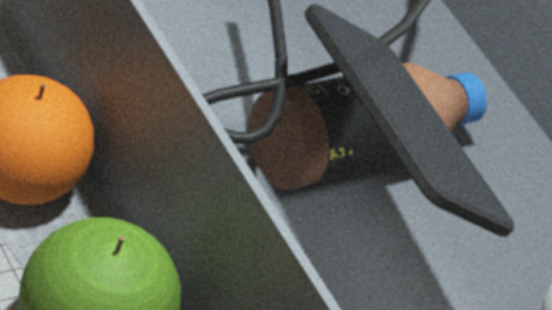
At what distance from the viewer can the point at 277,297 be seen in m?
0.75

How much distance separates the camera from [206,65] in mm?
968

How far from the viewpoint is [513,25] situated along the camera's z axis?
102.3 cm

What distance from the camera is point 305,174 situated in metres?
0.89

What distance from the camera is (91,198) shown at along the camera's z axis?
87.6cm
